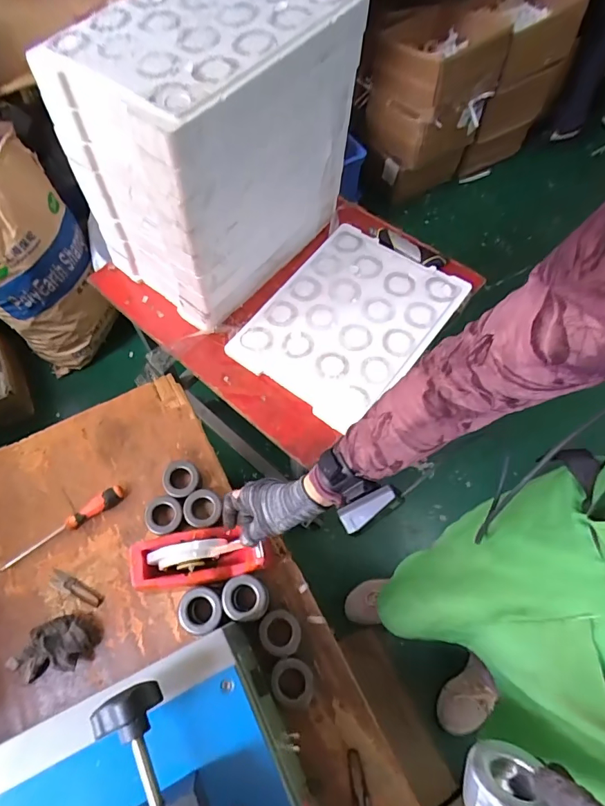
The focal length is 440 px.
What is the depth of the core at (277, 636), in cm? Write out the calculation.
Edge pixels: (279, 609), (279, 658)
Physical size ≈ 7.2 cm
Apparent size = 658 − 609 = 49 px
Distance from the camera = focal length × physical size / apparent size = 440 × 7.2 / 49 = 64.7 cm
